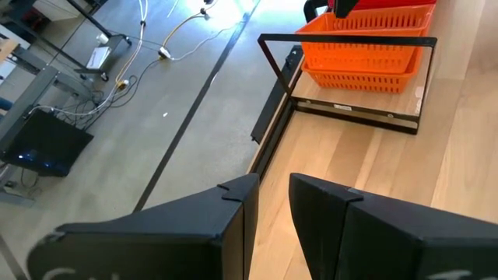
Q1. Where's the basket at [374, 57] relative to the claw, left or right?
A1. Right.

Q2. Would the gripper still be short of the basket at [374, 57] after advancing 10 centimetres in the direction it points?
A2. Yep.

